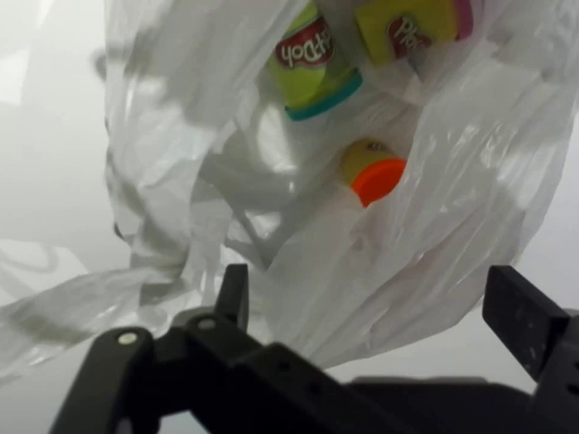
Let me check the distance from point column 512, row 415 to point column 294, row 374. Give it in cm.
4.3 cm
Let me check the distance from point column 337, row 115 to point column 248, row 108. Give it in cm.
6.2 cm
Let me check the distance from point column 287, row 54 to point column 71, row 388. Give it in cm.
20.3 cm
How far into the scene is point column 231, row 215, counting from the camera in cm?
32.7 cm
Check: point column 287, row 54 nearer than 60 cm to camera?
yes
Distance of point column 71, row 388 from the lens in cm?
9.0 cm
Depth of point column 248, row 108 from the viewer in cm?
29.8 cm
